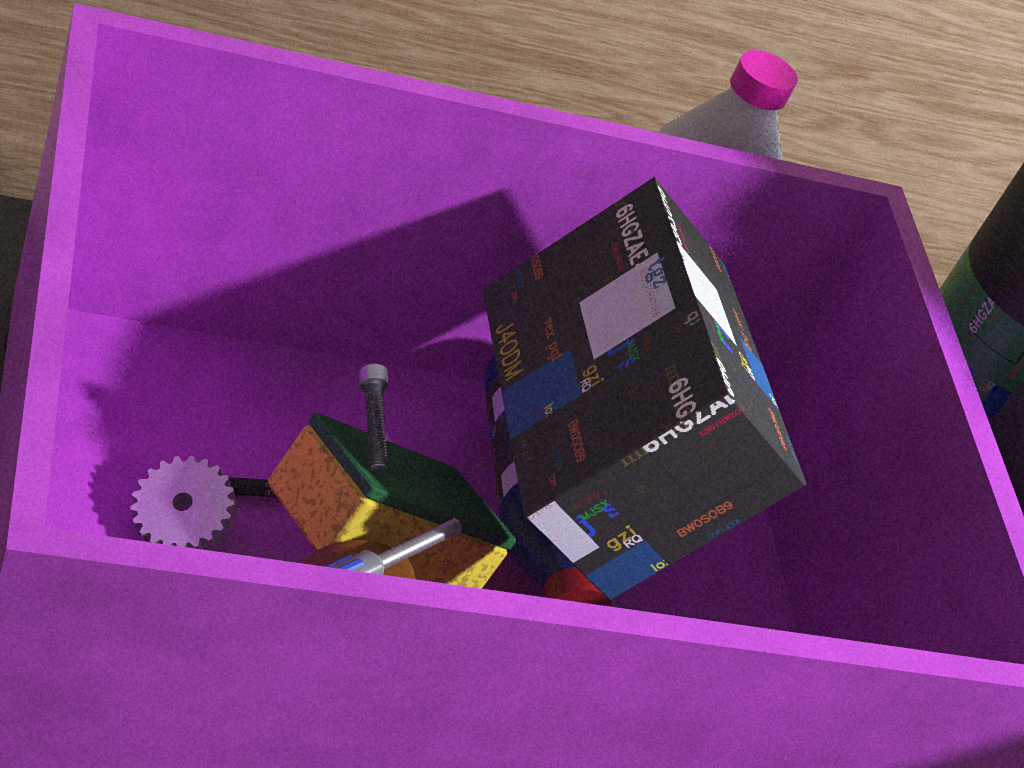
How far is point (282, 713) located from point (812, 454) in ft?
1.192

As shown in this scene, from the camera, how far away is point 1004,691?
696 millimetres

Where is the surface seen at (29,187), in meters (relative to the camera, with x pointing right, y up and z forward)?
(-0.348, 0.142, 1.347)

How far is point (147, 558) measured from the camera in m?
0.602

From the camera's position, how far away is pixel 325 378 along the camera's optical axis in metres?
0.930

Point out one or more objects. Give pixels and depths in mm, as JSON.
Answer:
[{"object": "sponge", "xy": [387, 502], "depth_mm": 774}, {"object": "box", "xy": [635, 393], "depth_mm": 746}]

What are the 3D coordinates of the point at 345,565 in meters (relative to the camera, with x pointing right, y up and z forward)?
(-0.065, -0.071, 0.731)

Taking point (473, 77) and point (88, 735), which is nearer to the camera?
point (88, 735)

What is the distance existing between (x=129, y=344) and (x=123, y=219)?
0.067m

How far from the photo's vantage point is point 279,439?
89.1 cm

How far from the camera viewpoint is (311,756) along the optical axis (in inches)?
26.95

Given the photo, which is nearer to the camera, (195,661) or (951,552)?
(195,661)

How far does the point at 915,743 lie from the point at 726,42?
715mm

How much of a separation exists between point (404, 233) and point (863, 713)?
1.079 ft

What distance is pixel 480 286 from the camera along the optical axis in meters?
0.919

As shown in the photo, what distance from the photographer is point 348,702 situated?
0.662m

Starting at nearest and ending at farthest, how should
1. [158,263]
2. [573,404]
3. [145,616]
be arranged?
[145,616], [573,404], [158,263]

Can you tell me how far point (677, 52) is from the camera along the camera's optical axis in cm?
132.4
